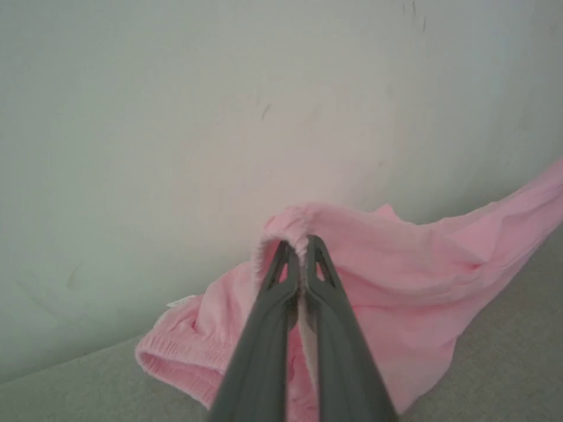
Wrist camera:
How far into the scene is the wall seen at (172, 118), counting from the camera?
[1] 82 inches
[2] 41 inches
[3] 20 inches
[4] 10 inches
[4]
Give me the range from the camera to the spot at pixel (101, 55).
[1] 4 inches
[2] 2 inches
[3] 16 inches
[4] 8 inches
[4]
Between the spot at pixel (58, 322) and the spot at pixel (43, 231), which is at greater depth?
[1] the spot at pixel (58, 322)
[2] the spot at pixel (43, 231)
[1]
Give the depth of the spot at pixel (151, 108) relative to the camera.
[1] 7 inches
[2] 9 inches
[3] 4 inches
[2]
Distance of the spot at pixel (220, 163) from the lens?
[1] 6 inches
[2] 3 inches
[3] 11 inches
[3]
